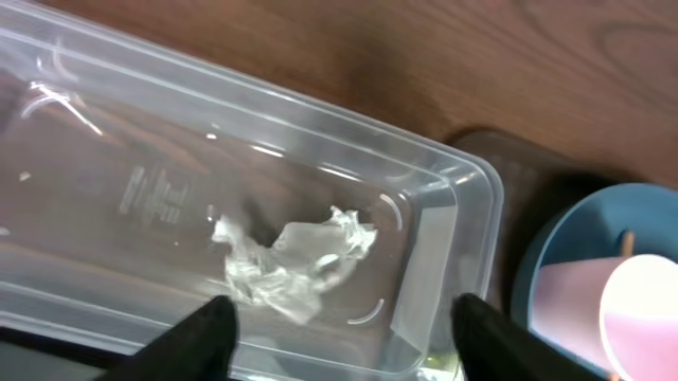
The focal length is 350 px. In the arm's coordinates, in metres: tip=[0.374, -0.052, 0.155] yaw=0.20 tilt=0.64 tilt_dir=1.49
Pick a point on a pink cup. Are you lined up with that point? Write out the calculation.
Pink cup: pixel (606, 297)
Where the gripper would land if lowered vertically: (295, 270)
Error right in the picture: about 0.172 m
Error up in the picture: about -0.011 m
Picture right, in the arm's axes = (cos(yaw), sin(yaw)) = (cos(0.20), sin(0.20)) = (0.980, 0.199)
Picture up, in the arm's axes = (-sin(yaw), cos(yaw)) = (-0.199, 0.980)
Move = error right * picture right + error up * picture up = 0.172 * (0.980, 0.199) + (-0.011) * (-0.199, 0.980) = (0.171, 0.023) m
New position = tip + move = (0.374, -0.052) + (0.171, 0.023) = (0.545, -0.029) m
Distance to move = sqrt(0.171^2 + 0.023^2) = 0.173 m
Lined up (within 0.02 m)? 0.173 >= 0.02, so no
